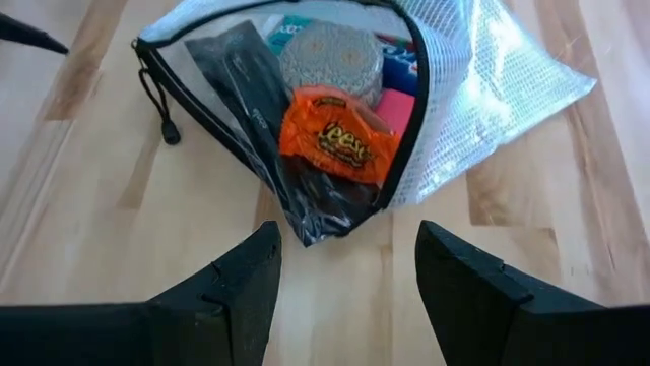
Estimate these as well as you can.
Q1. how far is the orange candy wrapper located at 340,144 off the gripper line vertically in the hand cam
A1. Up: 0.4 inches.

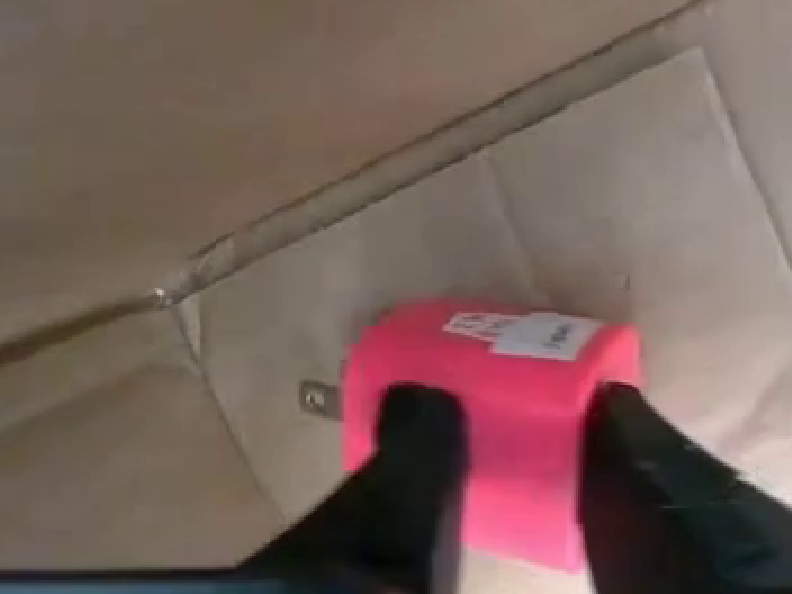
Q2. how far is the pink block located at 509,417 off the gripper line vertically in the hand cam
A2. Up: 0.1 inches.

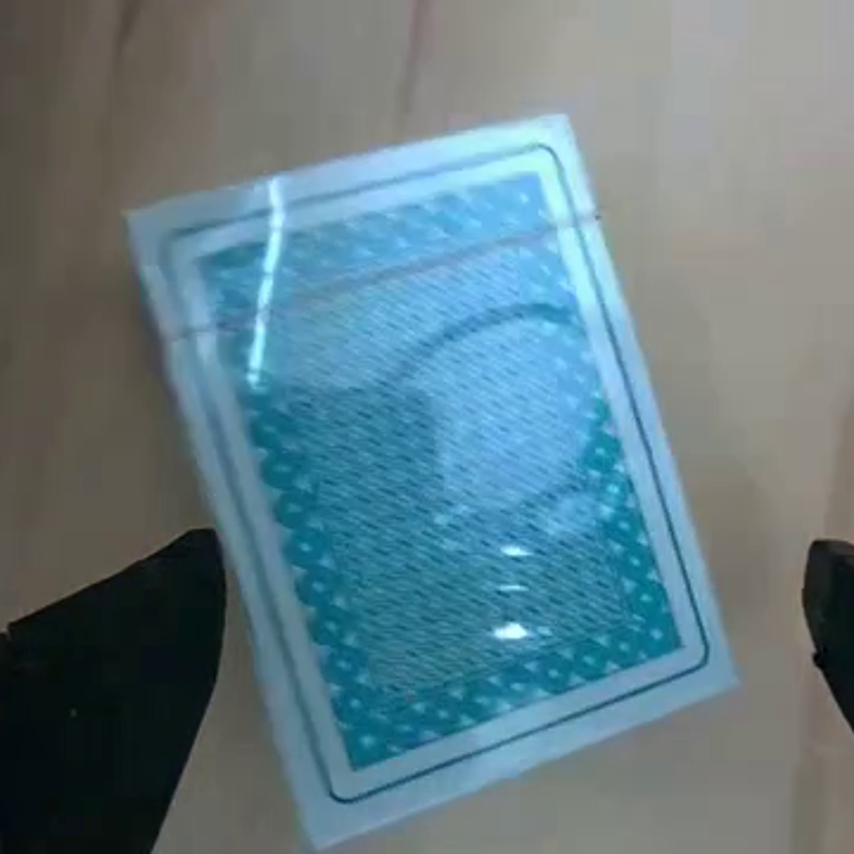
Q3. how far is the sealed card deck located at 432,451 off the gripper line vertically in the hand cam
A3. Up: 0.7 inches.

